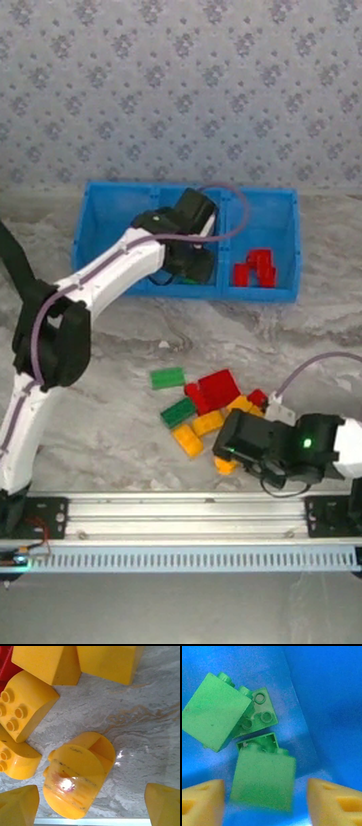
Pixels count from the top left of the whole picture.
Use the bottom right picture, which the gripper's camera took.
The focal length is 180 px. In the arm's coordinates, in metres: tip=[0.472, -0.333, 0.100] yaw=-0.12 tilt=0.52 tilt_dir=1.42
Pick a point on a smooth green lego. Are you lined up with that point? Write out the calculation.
Smooth green lego: pixel (262, 778)
Where the gripper would land: (265, 788)
Offset right in the image ≈ -0.001 m
Offset up in the image ≈ 0.005 m
Image right, in the arm's axes = (cos(yaw), sin(yaw)) = (cos(-0.12), sin(-0.12)) = (0.993, -0.120)
Image up, in the arm's axes = (-sin(yaw), cos(yaw)) = (0.120, 0.993)
Move = offset right · image right + offset up · image up = -0.001 · (0.993, -0.120) + 0.005 · (0.120, 0.993) = (0.000, 0.005) m
New position = tip + move = (0.472, -0.333) + (0.000, 0.005) = (0.472, -0.328) m
Distance to move = √(0.000² + 0.005²) = 0.005 m
Lined up (within 0.02 m)? 0.005 < 0.02, so yes
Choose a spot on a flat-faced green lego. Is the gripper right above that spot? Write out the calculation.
Flat-faced green lego: pixel (212, 716)
Where the gripper would land: (265, 788)
Offset right in the image ≈ -0.031 m
Offset up in the image ≈ 0.039 m
Image right, in the arm's axes = (cos(yaw), sin(yaw)) = (cos(-0.12), sin(-0.12)) = (0.993, -0.120)
Image up, in the arm's axes = (-sin(yaw), cos(yaw)) = (0.120, 0.993)
Move = offset right · image right + offset up · image up = -0.031 · (0.993, -0.120) + 0.039 · (0.120, 0.993) = (-0.026, 0.042) m
New position = tip + move = (0.472, -0.333) + (-0.026, 0.042) = (0.446, -0.291) m
Distance to move = √((-0.026)² + 0.042²) = 0.049 m
Lined up (within 0.02 m)? 0.049 ≥ 0.02, so no
